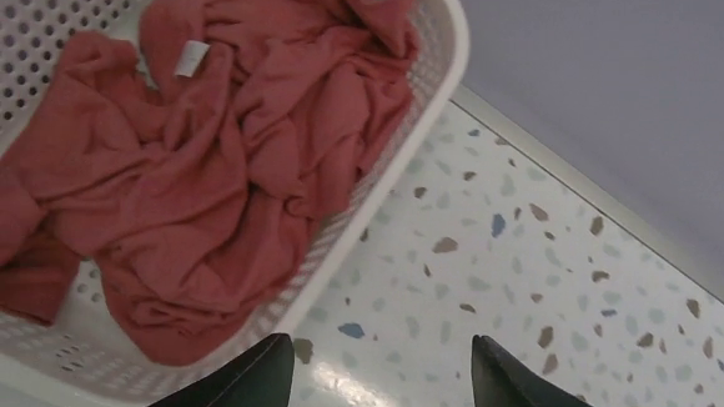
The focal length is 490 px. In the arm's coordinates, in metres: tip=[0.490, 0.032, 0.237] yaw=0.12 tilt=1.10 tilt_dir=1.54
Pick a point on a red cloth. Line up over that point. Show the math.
Red cloth: at (195, 185)
Where the gripper would land: (305, 365)
Gap right in the image ≈ -0.081 m
Gap up in the image ≈ 0.113 m
Image right, in the arm's axes = (cos(yaw), sin(yaw)) = (cos(0.12), sin(0.12)) = (0.993, 0.120)
Image up, in the arm's axes = (-sin(yaw), cos(yaw)) = (-0.120, 0.993)
Move = gap right × image right + gap up × image up = -0.081 × (0.993, 0.120) + 0.113 × (-0.120, 0.993) = (-0.094, 0.102) m
Target = tip + move = (0.490, 0.032) + (-0.094, 0.102) = (0.396, 0.134) m
Distance to move = √((-0.094)² + 0.102²) = 0.139 m
Lined up before moving (within 0.02 m)? 0.139 ≥ 0.02, so no
